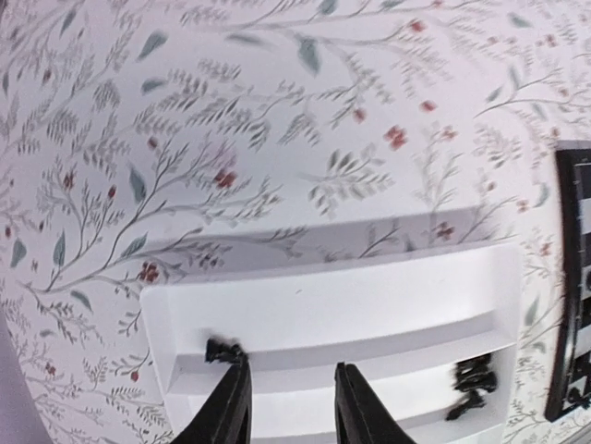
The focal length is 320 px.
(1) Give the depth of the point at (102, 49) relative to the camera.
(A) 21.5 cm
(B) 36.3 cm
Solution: (A)
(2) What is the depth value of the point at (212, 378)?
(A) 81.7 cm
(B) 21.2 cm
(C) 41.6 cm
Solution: (B)
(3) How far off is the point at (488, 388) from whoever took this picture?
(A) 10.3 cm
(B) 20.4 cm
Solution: (B)
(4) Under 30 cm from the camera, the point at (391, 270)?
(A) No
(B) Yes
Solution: (B)
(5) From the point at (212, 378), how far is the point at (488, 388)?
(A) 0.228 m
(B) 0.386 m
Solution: (A)
